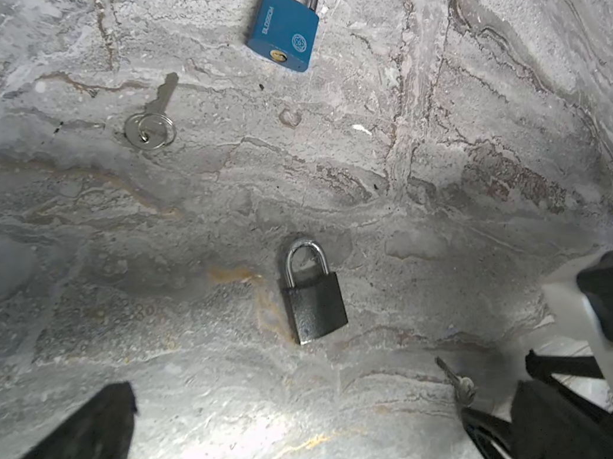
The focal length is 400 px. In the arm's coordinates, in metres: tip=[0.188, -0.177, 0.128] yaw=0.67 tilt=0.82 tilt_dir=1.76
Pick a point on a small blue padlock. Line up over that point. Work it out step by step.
Small blue padlock: at (282, 35)
Spot straight below the gripper: (214, 345)
Offset right in the image ≈ 0.024 m
Offset up in the image ≈ 0.159 m
Image right, in the arm's axes = (cos(yaw), sin(yaw)) = (cos(0.67), sin(0.67)) = (0.784, 0.621)
Image up, in the arm's axes = (-sin(yaw), cos(yaw)) = (-0.621, 0.784)
Move = offset right × image right + offset up × image up = 0.024 × (0.784, 0.621) + 0.159 × (-0.621, 0.784) = (-0.080, 0.140) m
Goal = tip + move = (0.188, -0.177) + (-0.080, 0.140) = (0.108, -0.037) m
Distance to move = √((-0.080)² + 0.140²) = 0.161 m
Lined up before the move (within 0.02 m)? 0.161 ≥ 0.02, so no
